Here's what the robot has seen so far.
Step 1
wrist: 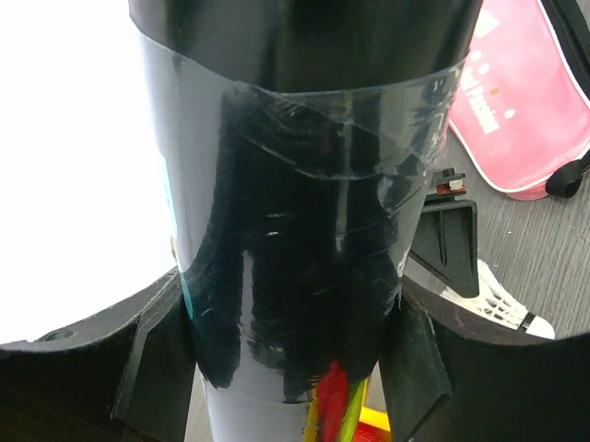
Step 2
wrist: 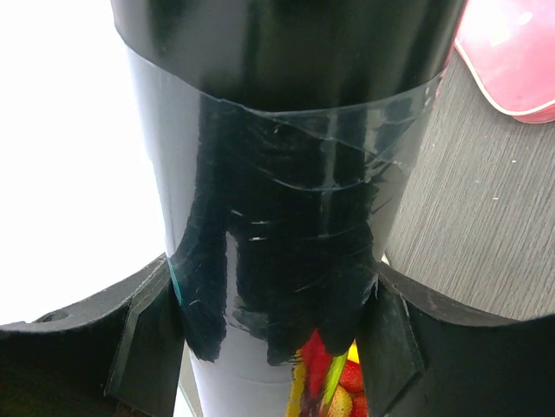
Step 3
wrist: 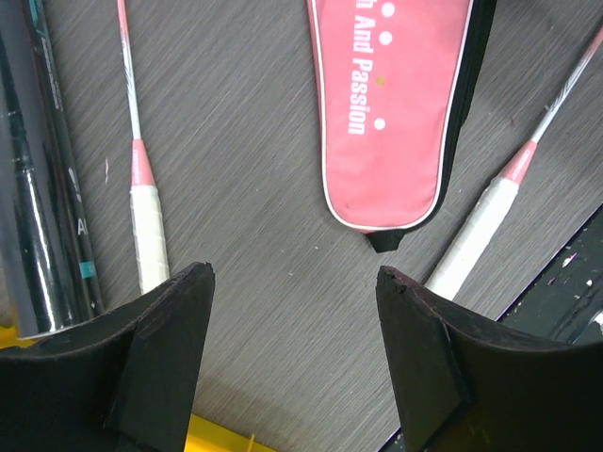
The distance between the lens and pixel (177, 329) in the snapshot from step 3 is 11 cm.
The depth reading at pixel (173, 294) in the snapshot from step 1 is 11 cm.
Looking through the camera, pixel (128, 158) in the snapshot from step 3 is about 35 cm away.
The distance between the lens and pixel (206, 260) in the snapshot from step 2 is 8 cm.
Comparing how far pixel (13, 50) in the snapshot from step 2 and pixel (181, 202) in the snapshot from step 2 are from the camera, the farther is pixel (13, 50) in the snapshot from step 2.
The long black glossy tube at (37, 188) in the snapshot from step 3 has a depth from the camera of 30 cm.
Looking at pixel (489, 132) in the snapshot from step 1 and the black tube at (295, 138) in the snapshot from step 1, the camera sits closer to the black tube at (295, 138) in the snapshot from step 1.
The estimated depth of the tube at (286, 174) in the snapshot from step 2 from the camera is 7 cm.
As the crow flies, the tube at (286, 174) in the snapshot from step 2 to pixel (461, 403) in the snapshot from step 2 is 5 cm.
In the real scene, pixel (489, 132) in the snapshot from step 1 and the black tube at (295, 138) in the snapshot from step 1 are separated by 38 cm, point to point.
